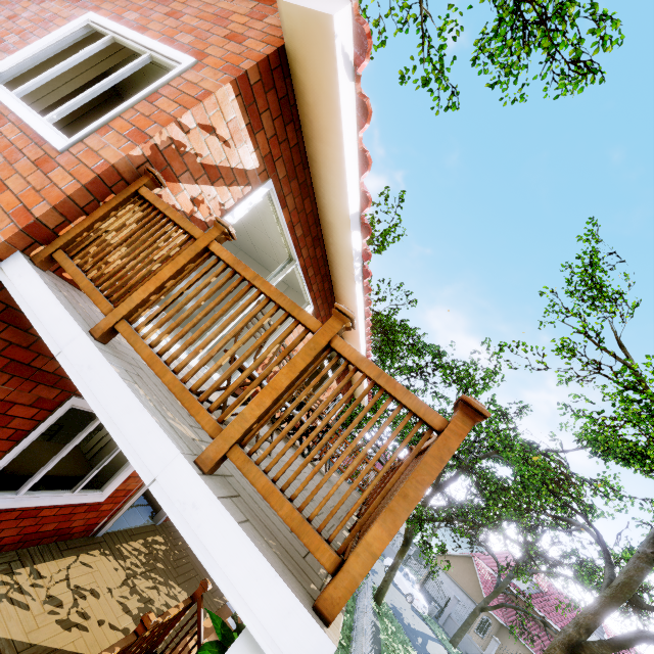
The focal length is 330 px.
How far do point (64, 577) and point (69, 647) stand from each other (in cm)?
87

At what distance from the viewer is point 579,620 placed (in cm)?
841

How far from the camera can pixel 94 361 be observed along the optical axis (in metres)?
1.83

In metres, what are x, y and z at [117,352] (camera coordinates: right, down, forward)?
(-1.36, 0.16, 2.12)

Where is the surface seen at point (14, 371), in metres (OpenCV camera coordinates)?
(-2.64, 0.38, 2.77)

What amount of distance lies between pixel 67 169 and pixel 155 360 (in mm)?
1798

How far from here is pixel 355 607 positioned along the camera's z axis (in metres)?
14.3

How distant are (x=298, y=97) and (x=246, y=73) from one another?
2.03 ft

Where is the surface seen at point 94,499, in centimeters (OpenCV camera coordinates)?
(-327, 242, 460)

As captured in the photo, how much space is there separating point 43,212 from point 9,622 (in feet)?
13.8

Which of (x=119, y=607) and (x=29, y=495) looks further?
(x=119, y=607)

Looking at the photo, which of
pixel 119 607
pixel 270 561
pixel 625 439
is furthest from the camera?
pixel 625 439

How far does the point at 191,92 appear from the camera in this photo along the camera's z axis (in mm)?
2713

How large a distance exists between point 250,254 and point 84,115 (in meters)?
4.58

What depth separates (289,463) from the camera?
1557 millimetres

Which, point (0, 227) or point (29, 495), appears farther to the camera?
point (29, 495)

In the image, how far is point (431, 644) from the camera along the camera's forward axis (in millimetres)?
20109

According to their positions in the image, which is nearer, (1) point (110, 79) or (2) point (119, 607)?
(1) point (110, 79)

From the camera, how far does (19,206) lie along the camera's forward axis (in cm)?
234

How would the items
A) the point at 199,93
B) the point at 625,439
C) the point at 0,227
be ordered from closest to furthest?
1. the point at 0,227
2. the point at 199,93
3. the point at 625,439

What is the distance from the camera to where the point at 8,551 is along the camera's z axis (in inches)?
156

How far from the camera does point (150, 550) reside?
232 inches

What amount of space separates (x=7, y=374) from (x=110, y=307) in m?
1.56
